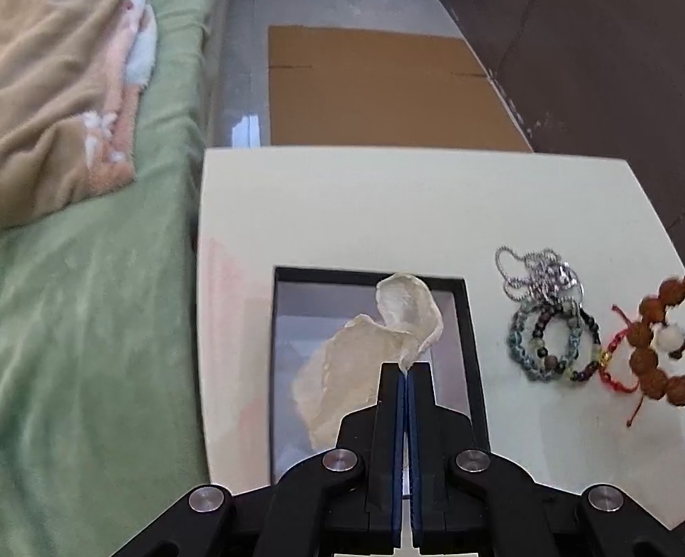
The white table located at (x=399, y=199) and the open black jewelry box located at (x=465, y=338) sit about 14.5 cm from each other.
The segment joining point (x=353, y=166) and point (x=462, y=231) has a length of 10.2 cm.
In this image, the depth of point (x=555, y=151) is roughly 97.2 cm.
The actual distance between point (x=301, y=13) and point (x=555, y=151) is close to 95.3 cm.
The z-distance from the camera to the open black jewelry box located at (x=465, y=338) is 22.2 cm.
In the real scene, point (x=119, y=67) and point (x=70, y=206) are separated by 15.4 cm, point to point.
